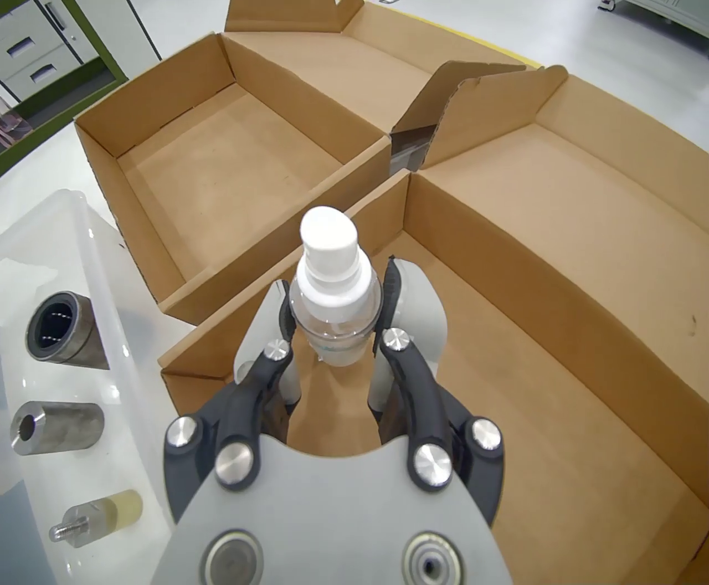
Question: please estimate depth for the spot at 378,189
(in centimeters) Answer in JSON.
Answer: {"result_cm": 18.2}

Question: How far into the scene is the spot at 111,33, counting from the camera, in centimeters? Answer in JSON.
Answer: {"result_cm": 110.9}

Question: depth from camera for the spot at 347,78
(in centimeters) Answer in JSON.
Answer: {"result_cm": 26.1}

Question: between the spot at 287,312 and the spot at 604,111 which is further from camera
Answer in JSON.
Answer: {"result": "spot at 604,111"}

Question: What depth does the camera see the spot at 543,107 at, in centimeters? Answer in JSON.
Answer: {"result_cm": 25.6}

